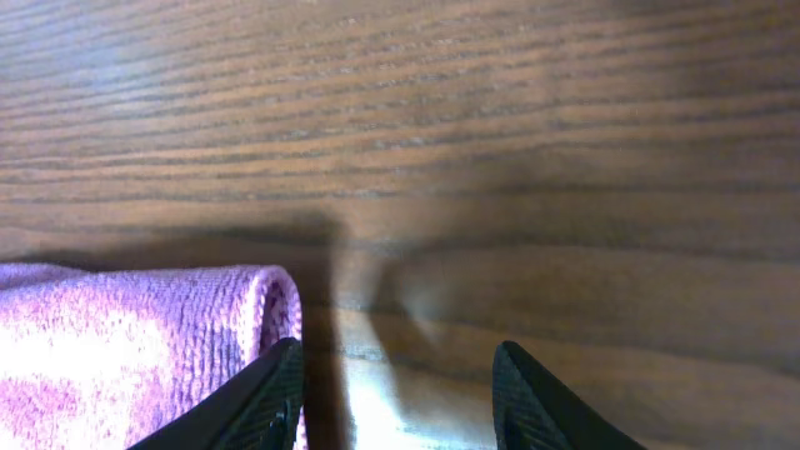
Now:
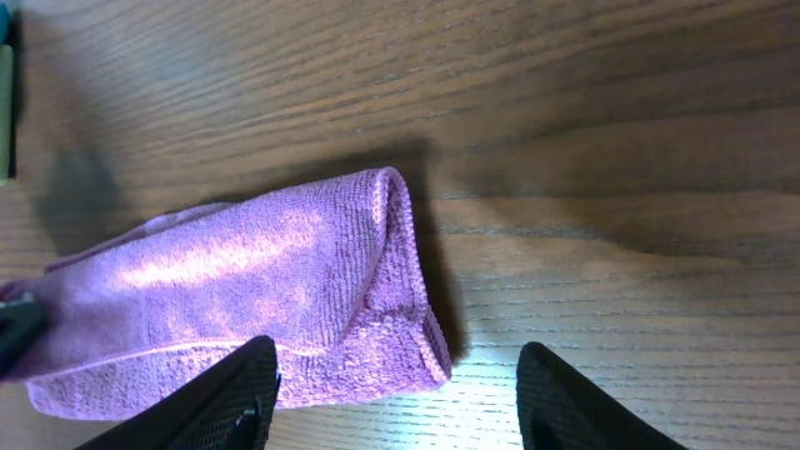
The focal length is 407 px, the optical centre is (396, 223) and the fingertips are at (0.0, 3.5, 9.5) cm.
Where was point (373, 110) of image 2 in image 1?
[273, 173]
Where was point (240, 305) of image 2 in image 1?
[38, 427]
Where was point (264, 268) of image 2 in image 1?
[83, 377]
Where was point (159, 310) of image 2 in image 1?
out of view
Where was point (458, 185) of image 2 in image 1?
[367, 293]
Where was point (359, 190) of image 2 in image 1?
[220, 301]
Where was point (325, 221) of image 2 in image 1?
[164, 342]
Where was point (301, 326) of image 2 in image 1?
out of view
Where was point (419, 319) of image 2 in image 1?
out of view
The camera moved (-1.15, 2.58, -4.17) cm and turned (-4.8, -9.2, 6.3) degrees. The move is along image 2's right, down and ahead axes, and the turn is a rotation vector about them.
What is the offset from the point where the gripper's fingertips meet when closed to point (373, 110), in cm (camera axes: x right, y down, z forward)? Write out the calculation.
In image 1: (273, 173)
Lens distortion: small
Corrected for the turn = (273, 173) rotated by (4.8, 9.2, -6.3) degrees = (334, 150)
Disparity in y = 150 - 110 = 40 px
Pixels from centre = 150 - 223 = -73 px
Depth = (focal length · move down - pixels from centre · move ahead) / disparity = (407 · 2.58 - (-73) · (-4.17)) / 40 = (1050.06 - 304.41) / 40 = 745.65 / 40 = 18.6 cm
Right of the camera = (x - centre x) · depth / focal length = (373 - 396) · 18.6 / 407 = -1.1 cm
Down from the camera = (y - centre y) · depth / focal length = (110 - 223) · 18.6 / 407 = -5.2 cm
Offset = (right, down, depth) - fingertips = (-1.1, -5.2, 18.6) - (0.0, 3.5, 9.5) = (-1.1, -8.7, 9.1) cm
Between the fingers? no
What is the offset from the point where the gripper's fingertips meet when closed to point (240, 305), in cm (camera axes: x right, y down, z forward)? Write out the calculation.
In image 1: (38, 427)
Lens distortion: small
Corrected for the turn = (38, 427) rotated by (4.8, 9.2, -6.3) degrees = (169, 396)
Disparity in y = 396 - 305 = 91 px
Pixels from centre = 396 - 223 = 173 px
Depth = (focal length · move down - pixels from centre · move ahead) / disparity = (407 · 2.58 - 173 · (-4.17)) / 91 = (1050.06 - (-721.41)) / 91 = 1771.47 / 91 = 19.5 cm
Right of the camera = (x - centre x) · depth / focal length = (240 - 396) · 19.5 / 407 = -7.5 cm
Down from the camera = (y - centre y) · depth / focal length = (305 - 223) · 19.5 / 407 = 3.9 cm
Offset = (right, down, depth) - fingertips = (-7.5, 3.9, 19.5) - (0.0, 3.5, 9.5) = (-7.5, 0.4, 10.0) cm
Between the fingers? no
